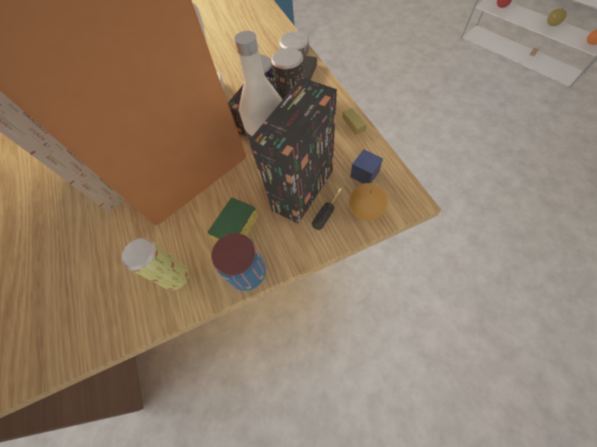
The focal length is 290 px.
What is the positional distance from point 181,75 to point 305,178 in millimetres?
252

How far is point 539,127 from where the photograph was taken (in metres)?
1.487

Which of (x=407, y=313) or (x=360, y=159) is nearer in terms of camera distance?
(x=360, y=159)

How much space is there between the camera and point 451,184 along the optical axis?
4.508 ft

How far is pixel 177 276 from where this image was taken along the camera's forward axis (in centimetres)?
51.9

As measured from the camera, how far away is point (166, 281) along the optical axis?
19.93 inches

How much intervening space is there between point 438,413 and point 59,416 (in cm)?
110.5

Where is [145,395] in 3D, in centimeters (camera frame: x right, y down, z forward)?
(-55.8, 62.9, 106.5)

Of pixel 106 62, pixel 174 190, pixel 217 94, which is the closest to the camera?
pixel 106 62

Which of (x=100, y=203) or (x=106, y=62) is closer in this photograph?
(x=106, y=62)

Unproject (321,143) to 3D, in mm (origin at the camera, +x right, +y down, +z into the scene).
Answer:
(39, -139, 504)

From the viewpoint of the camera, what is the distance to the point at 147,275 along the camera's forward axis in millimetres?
462

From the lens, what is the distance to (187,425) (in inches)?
39.94

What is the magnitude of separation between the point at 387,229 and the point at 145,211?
1.571 ft

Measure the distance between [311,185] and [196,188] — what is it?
25.7 cm

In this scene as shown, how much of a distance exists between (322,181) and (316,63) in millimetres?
405

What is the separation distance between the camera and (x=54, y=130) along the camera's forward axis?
37.7 centimetres

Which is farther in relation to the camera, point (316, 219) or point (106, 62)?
point (316, 219)

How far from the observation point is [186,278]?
21.76 inches

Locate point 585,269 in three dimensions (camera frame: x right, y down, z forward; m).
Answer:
(1.138, 0.182, 1.156)

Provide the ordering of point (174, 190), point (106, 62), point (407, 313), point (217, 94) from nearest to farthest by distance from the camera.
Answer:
point (106, 62)
point (217, 94)
point (174, 190)
point (407, 313)

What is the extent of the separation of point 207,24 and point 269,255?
837 millimetres

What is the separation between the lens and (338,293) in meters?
1.181
